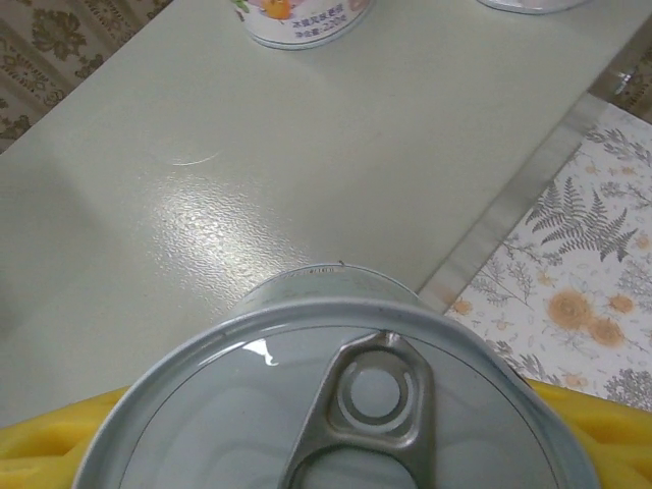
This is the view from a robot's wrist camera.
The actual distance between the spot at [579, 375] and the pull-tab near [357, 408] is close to 474mm.
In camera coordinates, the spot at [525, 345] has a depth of 450mm.
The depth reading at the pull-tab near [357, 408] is 60mm.
